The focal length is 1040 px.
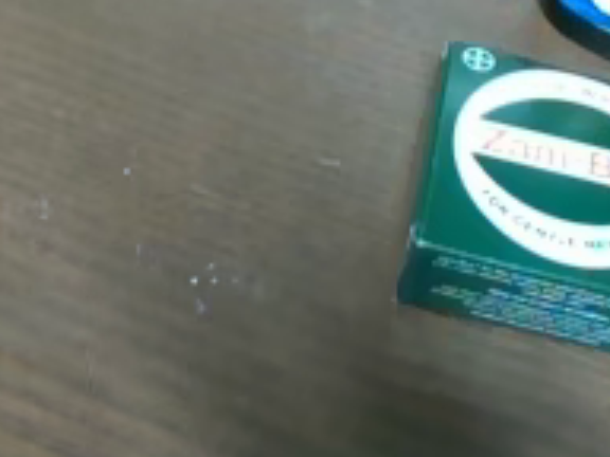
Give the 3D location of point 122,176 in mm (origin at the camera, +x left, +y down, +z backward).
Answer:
(42, -12, -245)

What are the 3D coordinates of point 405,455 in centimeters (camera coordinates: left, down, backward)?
(-2.1, 4.7, -21.3)

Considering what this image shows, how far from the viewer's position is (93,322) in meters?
0.223

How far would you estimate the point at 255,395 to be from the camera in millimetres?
218

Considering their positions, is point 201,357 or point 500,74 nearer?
point 201,357

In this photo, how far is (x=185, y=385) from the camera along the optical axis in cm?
21.7

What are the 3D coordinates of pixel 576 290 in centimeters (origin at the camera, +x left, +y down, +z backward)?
(-5.8, 1.3, -21.6)

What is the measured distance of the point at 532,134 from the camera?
23.2cm

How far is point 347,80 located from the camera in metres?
0.270

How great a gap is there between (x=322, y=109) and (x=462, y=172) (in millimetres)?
52

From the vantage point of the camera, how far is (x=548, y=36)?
28.8 cm

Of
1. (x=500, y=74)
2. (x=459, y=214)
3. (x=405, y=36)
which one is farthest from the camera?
(x=405, y=36)

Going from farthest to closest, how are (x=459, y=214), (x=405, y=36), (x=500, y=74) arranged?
(x=405, y=36)
(x=500, y=74)
(x=459, y=214)

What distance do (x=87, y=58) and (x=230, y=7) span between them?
4.1cm

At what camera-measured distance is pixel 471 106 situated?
0.234m

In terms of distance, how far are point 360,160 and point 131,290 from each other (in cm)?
6.6

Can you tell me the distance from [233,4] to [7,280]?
10.0cm

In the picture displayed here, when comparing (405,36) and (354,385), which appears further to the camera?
(405,36)

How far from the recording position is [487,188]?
22.3 centimetres

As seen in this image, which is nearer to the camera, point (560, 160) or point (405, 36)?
point (560, 160)

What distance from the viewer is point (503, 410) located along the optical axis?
0.221m

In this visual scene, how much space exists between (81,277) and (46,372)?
0.93 inches
